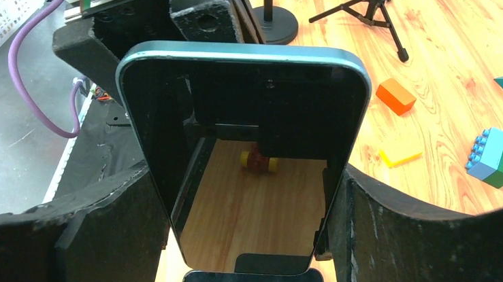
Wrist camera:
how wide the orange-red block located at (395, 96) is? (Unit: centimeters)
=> About 3.3cm.
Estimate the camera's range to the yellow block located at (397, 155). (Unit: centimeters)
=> About 37.8cm.
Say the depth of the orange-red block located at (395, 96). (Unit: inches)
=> About 16.5in.
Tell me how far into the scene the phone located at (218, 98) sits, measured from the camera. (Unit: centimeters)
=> About 8.4cm.
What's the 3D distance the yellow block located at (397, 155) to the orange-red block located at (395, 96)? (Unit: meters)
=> About 0.092m.
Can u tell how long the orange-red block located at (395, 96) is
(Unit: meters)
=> About 0.055m.
